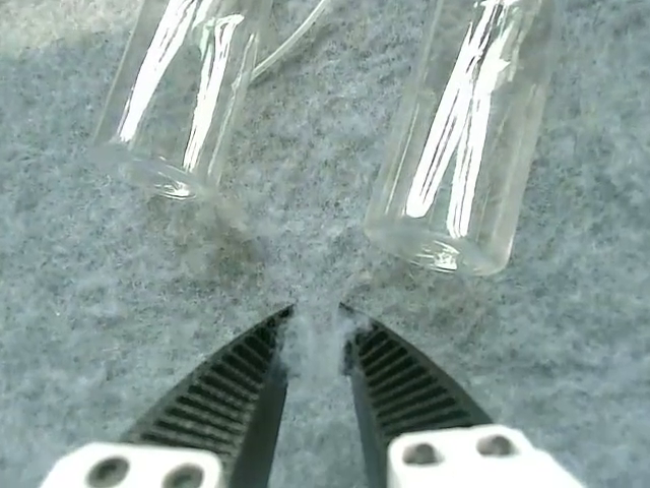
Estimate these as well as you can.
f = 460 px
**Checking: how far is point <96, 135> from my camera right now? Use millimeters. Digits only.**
186

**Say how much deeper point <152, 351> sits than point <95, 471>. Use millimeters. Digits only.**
86

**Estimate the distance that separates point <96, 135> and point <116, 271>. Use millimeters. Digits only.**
59

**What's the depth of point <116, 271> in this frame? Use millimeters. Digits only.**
169

